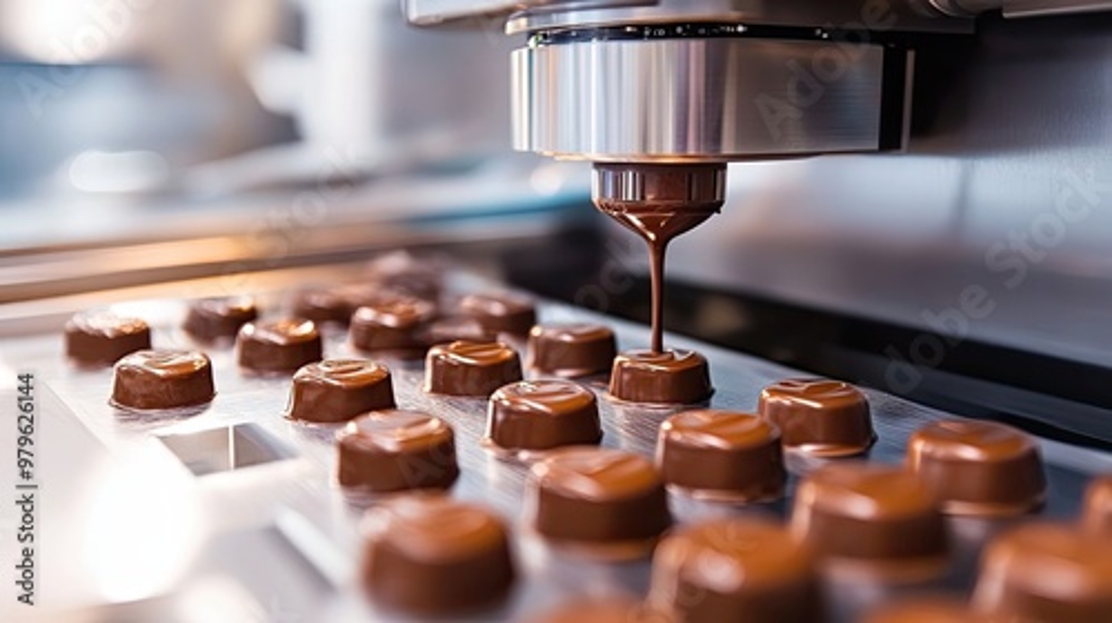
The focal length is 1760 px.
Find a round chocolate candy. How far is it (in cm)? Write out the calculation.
Location: (870, 519)
Edge pixels: (797, 495), (946, 544)
Apparent size = √((946 − 797)² + (544 − 495)²) = 157 px
Real size ≈ 2.9 cm
Depth = focal length × real size / apparent size = 1760 × 2.9 / 157 = 32.5 cm
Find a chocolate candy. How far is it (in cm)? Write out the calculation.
Location: (434, 557)
Edge pixels: (365, 548), (512, 566)
Apparent size = √((512 − 365)² + (566 − 548)²) = 148 px
Real size ≈ 2.6 cm
Depth = focal length × real size / apparent size = 1760 × 2.6 / 148 = 30.9 cm
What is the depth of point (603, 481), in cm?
33.4
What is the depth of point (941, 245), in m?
0.473
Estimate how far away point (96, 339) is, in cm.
47.6
